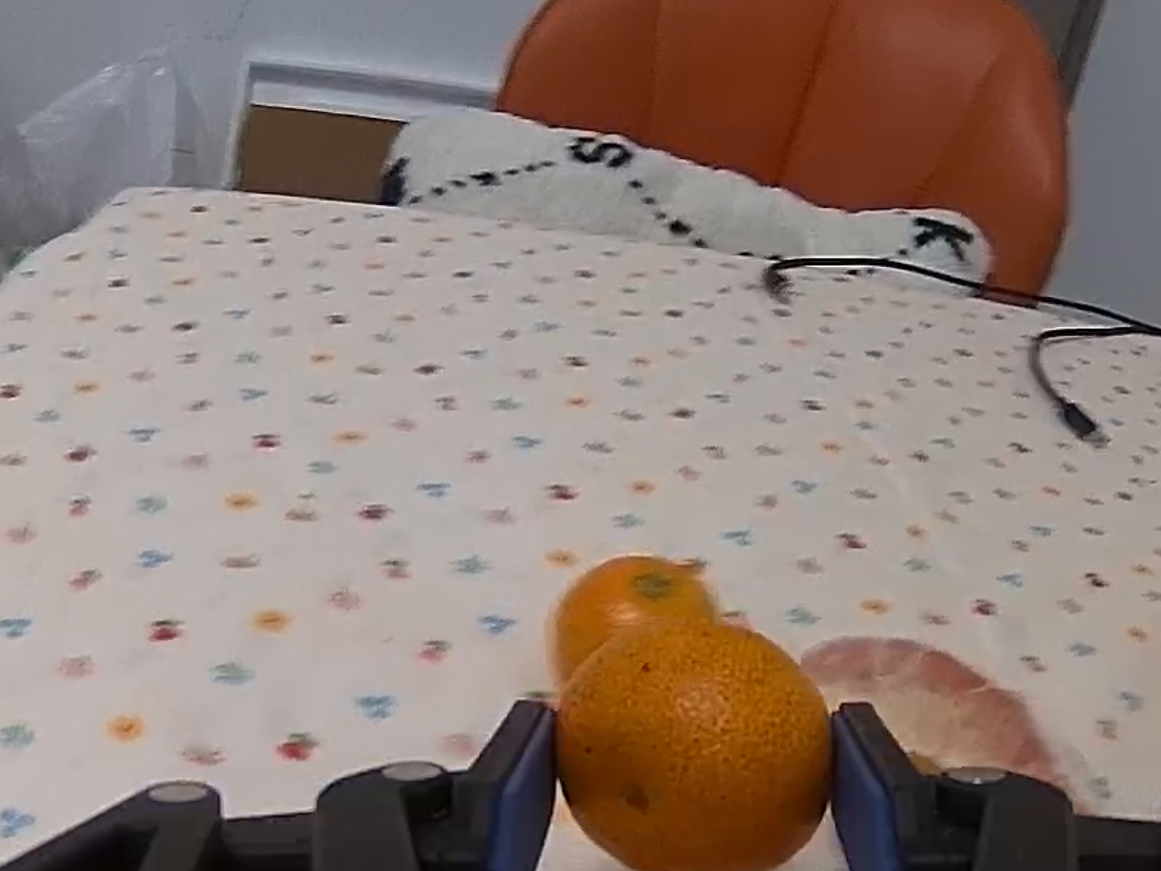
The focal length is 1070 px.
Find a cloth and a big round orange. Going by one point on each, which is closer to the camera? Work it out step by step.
Cloth: pixel (497, 165), depth ≈ 77.7 cm
Big round orange: pixel (689, 729), depth ≈ 13.5 cm
Depths: 13.5 < 77.7
Answer: big round orange
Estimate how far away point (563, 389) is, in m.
0.365
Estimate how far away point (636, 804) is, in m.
0.136
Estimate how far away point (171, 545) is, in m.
0.247
